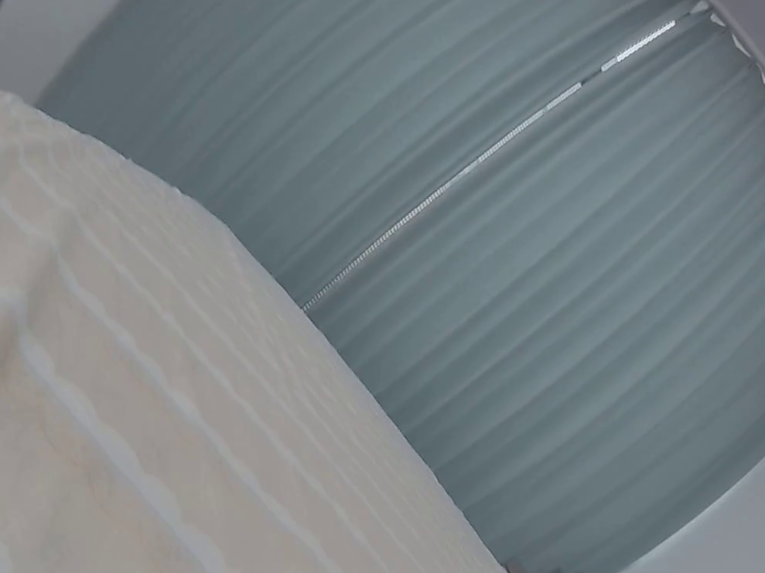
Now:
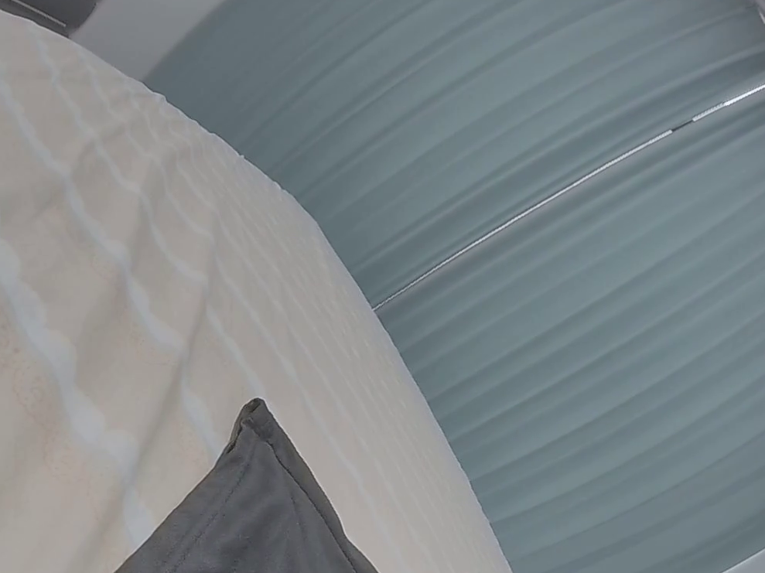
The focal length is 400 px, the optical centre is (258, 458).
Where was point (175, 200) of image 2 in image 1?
[1, 198]
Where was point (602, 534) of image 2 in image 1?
[578, 499]
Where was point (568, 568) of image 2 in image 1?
[549, 540]
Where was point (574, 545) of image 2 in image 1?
[551, 515]
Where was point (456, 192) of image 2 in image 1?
[371, 174]
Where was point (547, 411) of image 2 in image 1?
[501, 386]
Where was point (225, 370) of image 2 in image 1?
[53, 439]
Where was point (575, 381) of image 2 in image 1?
[525, 350]
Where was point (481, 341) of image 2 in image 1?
[421, 325]
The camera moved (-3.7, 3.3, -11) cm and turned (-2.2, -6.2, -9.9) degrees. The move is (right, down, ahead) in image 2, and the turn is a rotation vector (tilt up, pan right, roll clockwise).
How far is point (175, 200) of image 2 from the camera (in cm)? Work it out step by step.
Same point in image 1: (1, 198)
Lens distortion: too large to triangulate
Estimated depth ≈ 32.3 cm
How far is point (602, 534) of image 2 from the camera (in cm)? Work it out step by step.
Same point in image 1: (578, 499)
Lens distortion: too large to triangulate
Estimated depth ≈ 129.8 cm
